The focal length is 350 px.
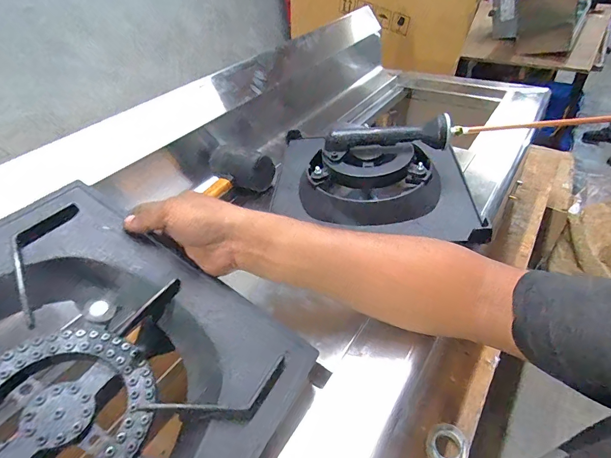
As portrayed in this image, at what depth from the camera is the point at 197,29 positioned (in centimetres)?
128.7

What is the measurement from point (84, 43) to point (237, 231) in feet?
3.276

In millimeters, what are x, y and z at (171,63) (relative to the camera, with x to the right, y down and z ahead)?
(-445, -560, 1261)

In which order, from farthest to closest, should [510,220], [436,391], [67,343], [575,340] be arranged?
[510,220]
[436,391]
[67,343]
[575,340]

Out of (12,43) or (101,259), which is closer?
(101,259)

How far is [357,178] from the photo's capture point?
0.483 meters

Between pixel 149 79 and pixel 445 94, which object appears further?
pixel 149 79

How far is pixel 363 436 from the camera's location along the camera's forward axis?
1.821ft

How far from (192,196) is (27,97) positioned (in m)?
0.936

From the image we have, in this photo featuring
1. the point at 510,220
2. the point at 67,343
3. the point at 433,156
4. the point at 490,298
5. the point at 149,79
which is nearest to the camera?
the point at 490,298

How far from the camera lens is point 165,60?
4.072ft

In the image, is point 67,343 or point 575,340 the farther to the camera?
point 67,343

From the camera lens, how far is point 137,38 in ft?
3.729

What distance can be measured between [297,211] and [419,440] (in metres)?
0.407

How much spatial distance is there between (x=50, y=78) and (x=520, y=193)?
51.29 inches

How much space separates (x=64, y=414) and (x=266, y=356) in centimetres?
15.9

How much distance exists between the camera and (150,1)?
112.1cm

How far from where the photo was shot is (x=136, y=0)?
1.088m

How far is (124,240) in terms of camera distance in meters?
0.360

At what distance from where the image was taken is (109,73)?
110.1cm

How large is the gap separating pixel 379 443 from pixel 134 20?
126.2 cm

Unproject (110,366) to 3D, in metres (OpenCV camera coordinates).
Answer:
(-0.166, 0.119, 0.327)

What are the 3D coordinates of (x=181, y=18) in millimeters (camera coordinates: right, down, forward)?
(-402, -697, 1224)
